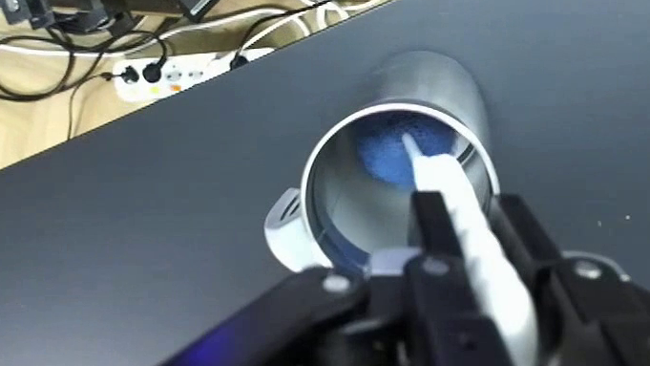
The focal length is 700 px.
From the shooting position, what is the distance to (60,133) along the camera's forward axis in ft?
4.59

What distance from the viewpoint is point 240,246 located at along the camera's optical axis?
1.843ft

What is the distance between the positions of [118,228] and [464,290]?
1.628ft

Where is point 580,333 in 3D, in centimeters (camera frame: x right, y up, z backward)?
(4.0, -2.3, -10.9)

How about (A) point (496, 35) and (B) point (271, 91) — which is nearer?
(A) point (496, 35)

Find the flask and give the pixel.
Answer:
(431, 75)

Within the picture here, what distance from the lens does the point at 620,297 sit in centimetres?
11.8

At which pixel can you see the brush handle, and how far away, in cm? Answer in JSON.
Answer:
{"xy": [485, 254], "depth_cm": 14.3}

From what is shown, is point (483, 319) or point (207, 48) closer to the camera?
point (483, 319)

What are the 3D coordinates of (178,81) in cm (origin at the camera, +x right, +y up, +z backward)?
(-27.1, 18.8, -129.6)

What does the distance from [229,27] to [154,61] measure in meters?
0.15

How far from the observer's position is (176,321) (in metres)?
0.59

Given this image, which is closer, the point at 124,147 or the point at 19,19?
the point at 19,19

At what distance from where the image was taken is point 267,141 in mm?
535

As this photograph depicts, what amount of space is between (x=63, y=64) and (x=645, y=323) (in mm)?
1392

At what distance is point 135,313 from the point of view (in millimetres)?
595

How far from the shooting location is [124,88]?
1317mm

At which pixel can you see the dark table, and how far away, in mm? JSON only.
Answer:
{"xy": [133, 226], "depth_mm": 574}

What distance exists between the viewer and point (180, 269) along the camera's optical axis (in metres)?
0.58

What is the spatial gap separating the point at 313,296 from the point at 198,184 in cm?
44.9
